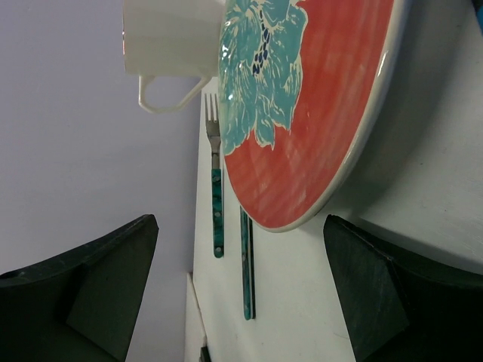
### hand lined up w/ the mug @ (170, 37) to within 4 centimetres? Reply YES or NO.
NO

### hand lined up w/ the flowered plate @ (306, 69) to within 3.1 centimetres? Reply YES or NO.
NO

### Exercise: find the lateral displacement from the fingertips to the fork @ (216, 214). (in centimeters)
2.9 centimetres to the left

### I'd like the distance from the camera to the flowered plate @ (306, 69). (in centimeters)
16.8 centimetres

